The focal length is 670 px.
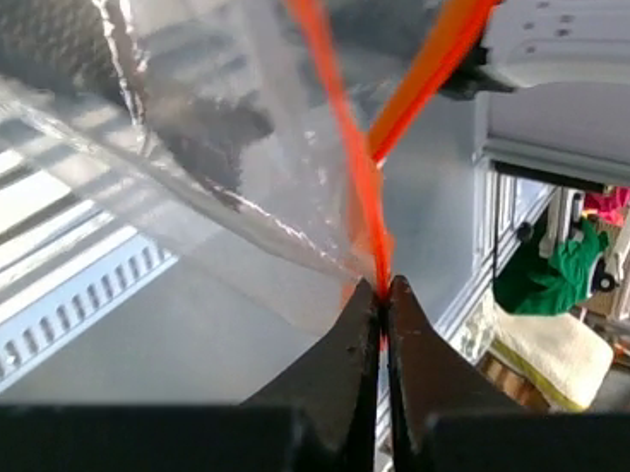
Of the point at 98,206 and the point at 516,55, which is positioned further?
the point at 516,55

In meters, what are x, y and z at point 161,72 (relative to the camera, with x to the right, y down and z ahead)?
(-0.090, -0.098, 0.404)

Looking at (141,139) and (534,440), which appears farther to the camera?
(141,139)

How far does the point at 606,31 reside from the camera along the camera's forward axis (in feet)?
1.363

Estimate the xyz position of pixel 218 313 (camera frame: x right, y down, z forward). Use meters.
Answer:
(-0.075, 0.060, 0.544)

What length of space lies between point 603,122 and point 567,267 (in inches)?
27.02

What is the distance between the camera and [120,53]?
383 mm

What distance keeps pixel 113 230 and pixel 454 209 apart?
0.560m

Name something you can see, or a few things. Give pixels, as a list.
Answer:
- zipper (351,141)

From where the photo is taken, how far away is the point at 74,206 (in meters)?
0.407

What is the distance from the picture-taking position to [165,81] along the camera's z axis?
406mm

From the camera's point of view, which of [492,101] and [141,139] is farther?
[492,101]

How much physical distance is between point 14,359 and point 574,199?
1.277 m

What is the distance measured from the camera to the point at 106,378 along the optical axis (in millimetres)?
467

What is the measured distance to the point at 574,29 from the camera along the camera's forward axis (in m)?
0.433

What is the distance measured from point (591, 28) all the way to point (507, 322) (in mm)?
1530

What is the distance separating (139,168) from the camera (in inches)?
16.23

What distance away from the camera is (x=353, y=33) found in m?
0.575
